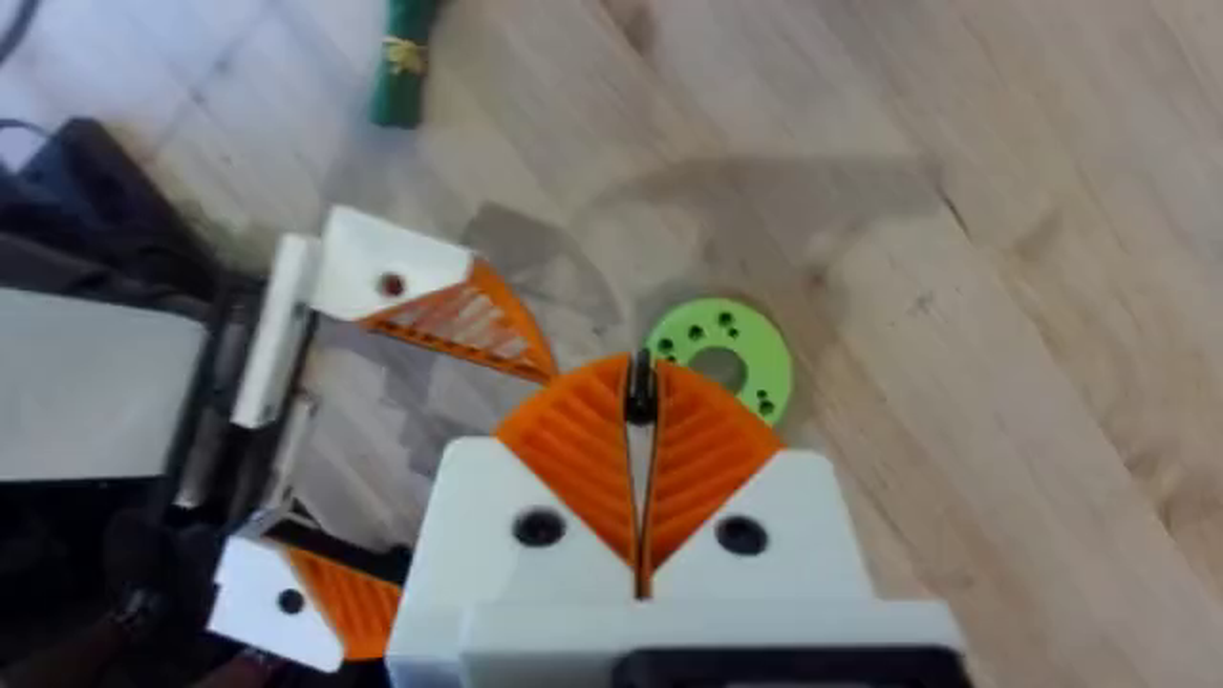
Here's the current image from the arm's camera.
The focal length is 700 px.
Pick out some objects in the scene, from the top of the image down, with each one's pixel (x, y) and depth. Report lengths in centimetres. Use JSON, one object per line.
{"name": "dark green bundle", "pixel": [404, 62], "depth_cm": 38.6}
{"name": "green plastic ring", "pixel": [692, 327], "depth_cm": 40.7}

